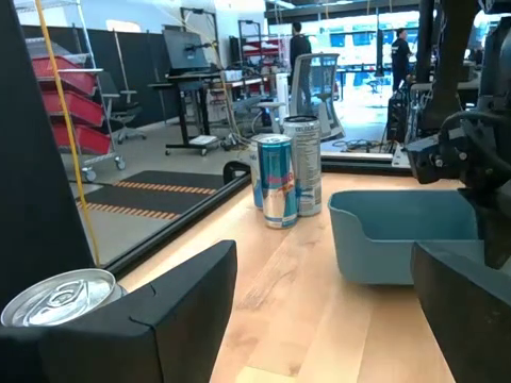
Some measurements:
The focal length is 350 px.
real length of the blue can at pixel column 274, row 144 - 15 centimetres
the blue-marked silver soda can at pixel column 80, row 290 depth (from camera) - 20 centimetres
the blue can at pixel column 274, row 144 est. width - 5 centimetres
